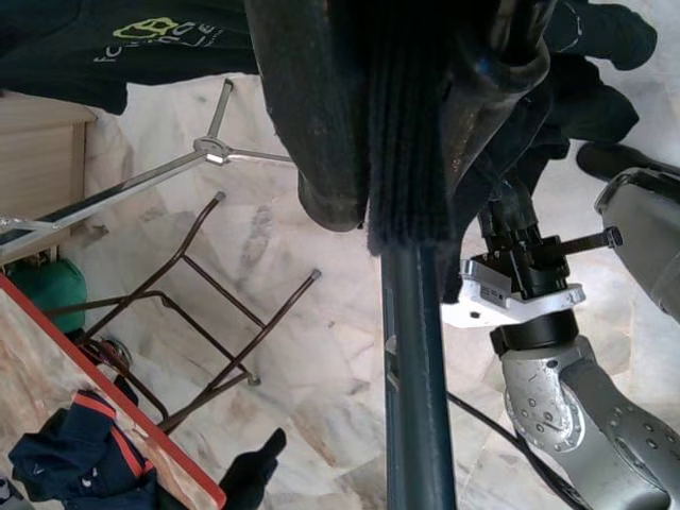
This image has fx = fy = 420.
> Measure how much further back the spot at column 346, row 410 is relative to the spot at column 522, row 309. No need to be exact. Don't use digits.
One thousand one hundred eighty-nine millimetres
> Range to the spot at column 353, row 377? No need to be exact. Don't use digits.
One thousand four hundred eight millimetres
> Next, the distance between the spot at column 239, row 121 and the spot at column 294, row 291. No need to be exact. Don't use digits.
Five hundred fourteen millimetres
